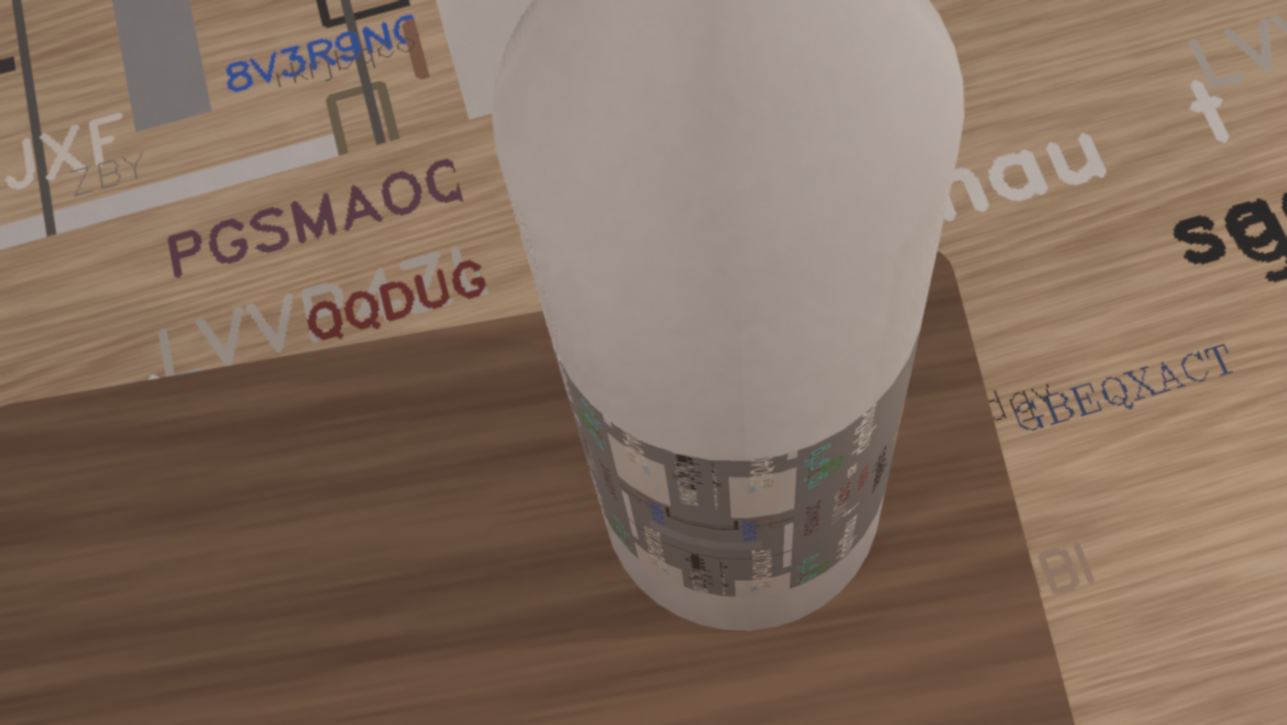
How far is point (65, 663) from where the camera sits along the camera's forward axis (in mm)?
509

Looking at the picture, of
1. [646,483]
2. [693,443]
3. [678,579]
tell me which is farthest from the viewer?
[678,579]

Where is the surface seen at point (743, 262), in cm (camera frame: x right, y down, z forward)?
(1.7, -1.7, 27.9)

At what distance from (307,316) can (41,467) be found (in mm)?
100

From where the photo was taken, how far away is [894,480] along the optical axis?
51.4 centimetres

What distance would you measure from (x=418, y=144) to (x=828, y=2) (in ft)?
1.109

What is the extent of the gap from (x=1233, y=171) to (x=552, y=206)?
13.43 inches

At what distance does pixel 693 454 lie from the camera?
35.7 cm

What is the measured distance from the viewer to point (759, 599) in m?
0.466

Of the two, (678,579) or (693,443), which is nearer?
(693,443)

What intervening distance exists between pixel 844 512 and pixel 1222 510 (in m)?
0.152

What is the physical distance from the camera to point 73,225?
572 millimetres

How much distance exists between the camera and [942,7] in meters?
0.583

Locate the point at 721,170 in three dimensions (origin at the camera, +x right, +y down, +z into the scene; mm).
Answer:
(13, -32, 267)

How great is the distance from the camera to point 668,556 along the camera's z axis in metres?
0.441

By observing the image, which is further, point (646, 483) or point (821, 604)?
point (821, 604)

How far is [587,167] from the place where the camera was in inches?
10.93

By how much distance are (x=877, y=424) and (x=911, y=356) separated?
1.9 centimetres

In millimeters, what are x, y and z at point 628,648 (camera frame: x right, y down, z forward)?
(-5, 88, 499)

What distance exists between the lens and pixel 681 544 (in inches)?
16.70

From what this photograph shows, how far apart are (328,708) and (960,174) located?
0.897 feet

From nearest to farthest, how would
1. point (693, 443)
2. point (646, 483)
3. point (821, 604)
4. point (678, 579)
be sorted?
point (693, 443), point (646, 483), point (678, 579), point (821, 604)

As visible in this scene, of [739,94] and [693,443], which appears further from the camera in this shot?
[693,443]
